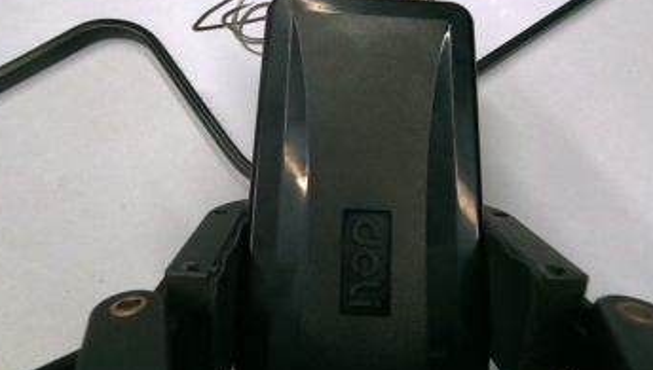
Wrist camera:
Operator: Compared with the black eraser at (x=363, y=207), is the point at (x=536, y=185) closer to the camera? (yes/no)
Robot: No
